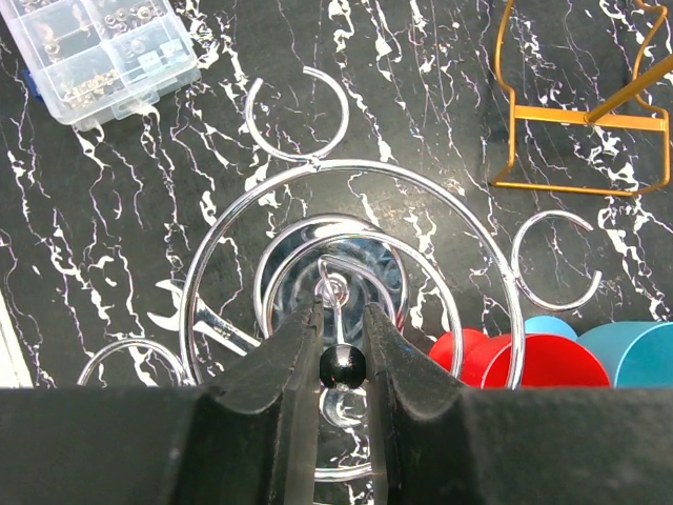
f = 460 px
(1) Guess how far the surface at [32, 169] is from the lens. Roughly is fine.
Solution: 434 millimetres
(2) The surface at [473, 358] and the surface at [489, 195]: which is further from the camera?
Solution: the surface at [489, 195]
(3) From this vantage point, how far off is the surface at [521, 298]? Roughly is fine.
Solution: 438 millimetres
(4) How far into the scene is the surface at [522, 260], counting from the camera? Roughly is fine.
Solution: 441 millimetres
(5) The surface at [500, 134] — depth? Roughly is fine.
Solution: 452 millimetres
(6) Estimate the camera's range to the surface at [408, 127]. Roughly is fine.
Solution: 449 millimetres
